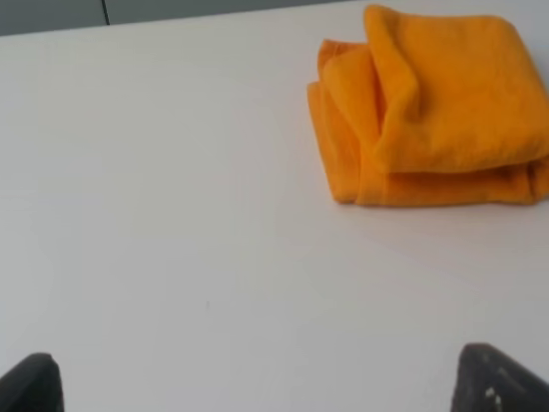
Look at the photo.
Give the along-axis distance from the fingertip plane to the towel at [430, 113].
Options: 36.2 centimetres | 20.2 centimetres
36.2 centimetres
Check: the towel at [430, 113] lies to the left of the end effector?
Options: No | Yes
No
